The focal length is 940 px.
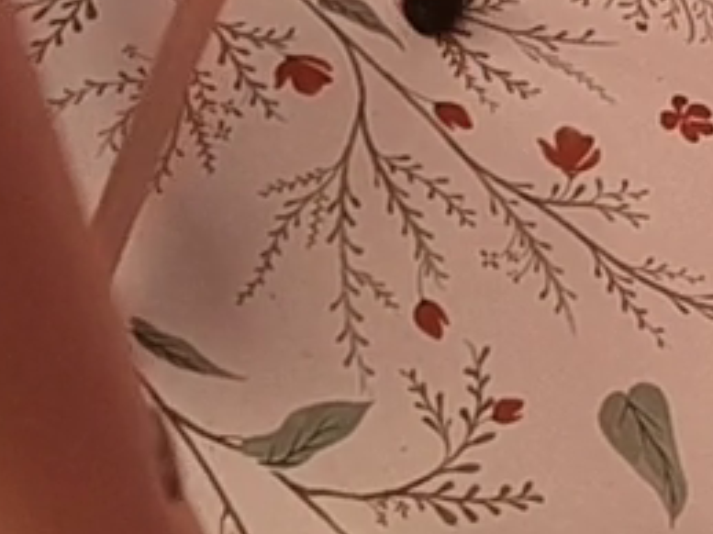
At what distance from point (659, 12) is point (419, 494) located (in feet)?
0.549

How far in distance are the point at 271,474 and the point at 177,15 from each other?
13.7cm

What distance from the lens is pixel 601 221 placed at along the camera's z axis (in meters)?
0.228

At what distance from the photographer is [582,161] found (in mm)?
237

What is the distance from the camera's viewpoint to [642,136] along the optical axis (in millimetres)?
243

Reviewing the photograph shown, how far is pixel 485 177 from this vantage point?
0.764 feet

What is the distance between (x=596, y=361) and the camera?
0.682 ft

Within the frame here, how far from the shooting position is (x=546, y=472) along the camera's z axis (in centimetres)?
19.4

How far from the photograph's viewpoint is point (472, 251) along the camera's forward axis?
221 mm

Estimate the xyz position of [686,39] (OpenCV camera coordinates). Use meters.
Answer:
(0.099, -0.068, 0.264)

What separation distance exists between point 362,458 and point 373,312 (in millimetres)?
35

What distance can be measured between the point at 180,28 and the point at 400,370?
118 millimetres

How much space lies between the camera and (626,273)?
220 mm

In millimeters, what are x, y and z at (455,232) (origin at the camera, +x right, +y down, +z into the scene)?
(24, -8, 223)

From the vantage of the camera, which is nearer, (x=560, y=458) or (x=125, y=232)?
(x=560, y=458)

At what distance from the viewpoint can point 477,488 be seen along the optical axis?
191mm

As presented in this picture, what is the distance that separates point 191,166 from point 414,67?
0.067m

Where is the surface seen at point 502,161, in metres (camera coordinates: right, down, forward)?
(0.037, -0.027, 0.236)

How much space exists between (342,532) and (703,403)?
0.088 metres
